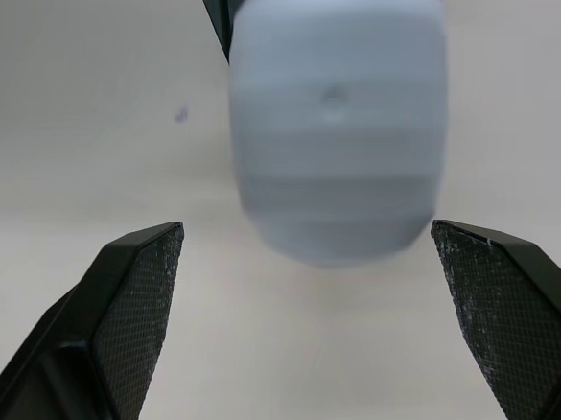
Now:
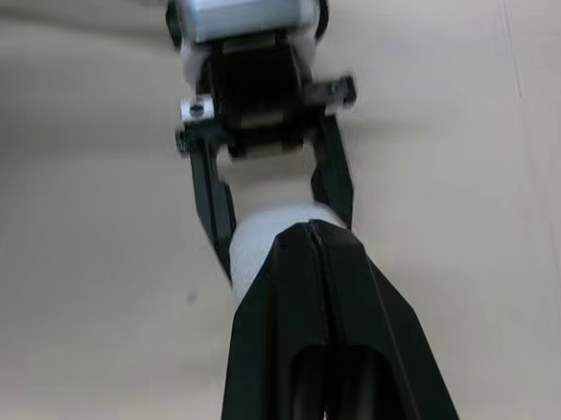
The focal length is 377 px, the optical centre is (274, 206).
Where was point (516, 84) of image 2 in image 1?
out of view
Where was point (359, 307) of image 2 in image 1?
on the gripper
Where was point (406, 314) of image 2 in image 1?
on the gripper
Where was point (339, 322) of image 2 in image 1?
on the gripper
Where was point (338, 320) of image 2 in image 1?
on the gripper
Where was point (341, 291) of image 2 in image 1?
on the gripper
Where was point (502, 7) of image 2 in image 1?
out of view
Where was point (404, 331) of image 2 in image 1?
on the gripper
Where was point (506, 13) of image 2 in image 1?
out of view
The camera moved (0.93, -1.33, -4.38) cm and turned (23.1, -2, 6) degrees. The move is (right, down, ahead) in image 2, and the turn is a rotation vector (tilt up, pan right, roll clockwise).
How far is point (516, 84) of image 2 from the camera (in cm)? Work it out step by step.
Same point in image 1: out of view, so can't triangulate
Estimated depth: about 26.8 cm
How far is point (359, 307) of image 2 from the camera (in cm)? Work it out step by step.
Same point in image 1: it moves with the camera, so can't triangulate
Estimated depth: about 6.2 cm
